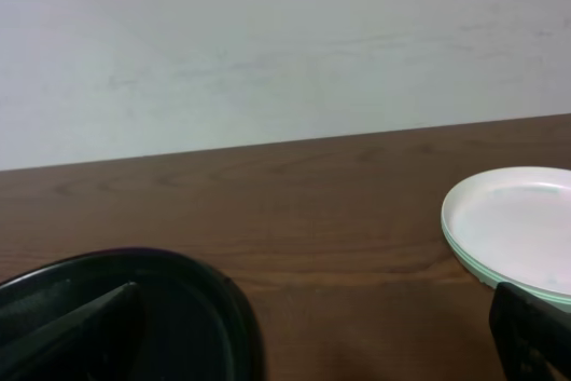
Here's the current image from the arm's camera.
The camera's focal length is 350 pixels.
Operator: The gripper needs to line up with the white plate at (554, 226); what side-to-side move does that take? Use a full sentence.
Robot: The horizontal offset in the image from the tool tip to the white plate at (554, 226) is 22.6 cm to the right.
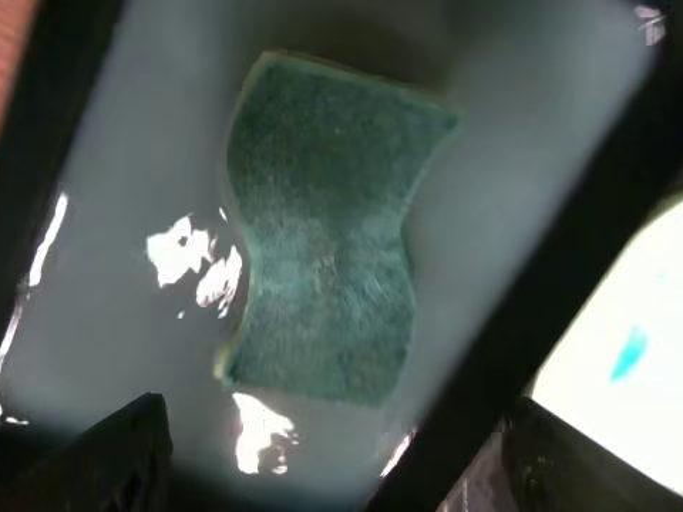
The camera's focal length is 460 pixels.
Operator: The gripper needs to line up with the black tray at (594, 100); what side-to-side move does that take? Use a full sentence.
Robot: The horizontal offset in the image from the tool tip to the black tray at (594, 100) is 9.9 cm to the right.
